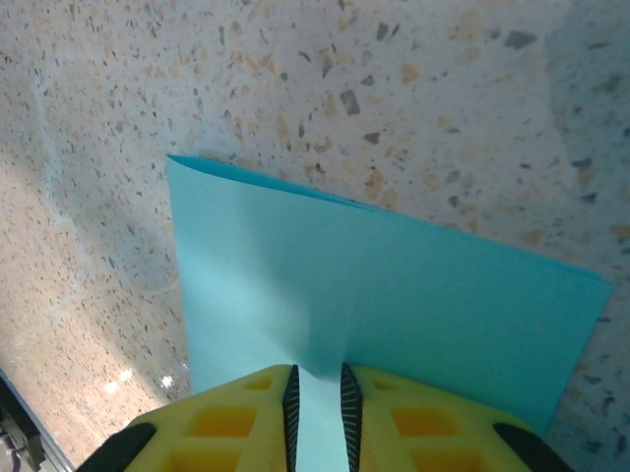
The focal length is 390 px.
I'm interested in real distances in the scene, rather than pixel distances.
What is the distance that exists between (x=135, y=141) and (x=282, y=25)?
0.065 m

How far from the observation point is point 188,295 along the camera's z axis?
122 mm

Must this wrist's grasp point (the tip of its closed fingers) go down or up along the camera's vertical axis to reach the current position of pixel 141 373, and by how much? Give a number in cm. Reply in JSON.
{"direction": "down", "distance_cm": 2.4}

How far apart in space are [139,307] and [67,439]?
23.4cm

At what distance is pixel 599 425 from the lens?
0.204 ft

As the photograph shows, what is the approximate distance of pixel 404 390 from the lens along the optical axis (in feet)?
0.243

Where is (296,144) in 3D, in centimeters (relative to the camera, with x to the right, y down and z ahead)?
(-0.4, -2.0, 8.1)

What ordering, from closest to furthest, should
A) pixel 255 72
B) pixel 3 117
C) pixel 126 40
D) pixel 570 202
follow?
1. pixel 570 202
2. pixel 255 72
3. pixel 126 40
4. pixel 3 117

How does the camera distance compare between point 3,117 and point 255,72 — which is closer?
point 255,72

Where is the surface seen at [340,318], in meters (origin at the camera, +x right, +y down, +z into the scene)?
(0.005, 0.017, 0.086)

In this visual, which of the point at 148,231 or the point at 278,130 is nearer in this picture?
the point at 278,130

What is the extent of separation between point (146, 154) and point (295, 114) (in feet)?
0.193

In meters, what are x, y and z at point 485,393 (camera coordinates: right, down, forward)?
(0.032, 0.029, 0.071)

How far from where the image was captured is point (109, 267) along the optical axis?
0.508ft

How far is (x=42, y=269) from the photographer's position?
20.7cm

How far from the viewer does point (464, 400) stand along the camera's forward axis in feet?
0.227

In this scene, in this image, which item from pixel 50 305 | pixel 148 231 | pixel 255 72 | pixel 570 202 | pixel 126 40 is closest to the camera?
pixel 570 202

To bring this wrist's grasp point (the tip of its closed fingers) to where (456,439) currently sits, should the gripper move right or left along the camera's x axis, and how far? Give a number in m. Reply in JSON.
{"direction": "right", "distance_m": 0.020}

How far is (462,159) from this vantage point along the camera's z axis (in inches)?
2.45

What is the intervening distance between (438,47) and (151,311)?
5.14 inches

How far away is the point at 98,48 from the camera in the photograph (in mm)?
113

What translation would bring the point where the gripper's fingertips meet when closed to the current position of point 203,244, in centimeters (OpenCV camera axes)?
(-3.3, -3.3, 1.5)

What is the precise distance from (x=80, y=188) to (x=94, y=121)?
0.113 feet

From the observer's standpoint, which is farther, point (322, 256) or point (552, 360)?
point (322, 256)

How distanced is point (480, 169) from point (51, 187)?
17.6 cm

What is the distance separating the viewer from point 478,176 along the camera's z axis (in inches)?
2.42

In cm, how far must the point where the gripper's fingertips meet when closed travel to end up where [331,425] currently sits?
1.7
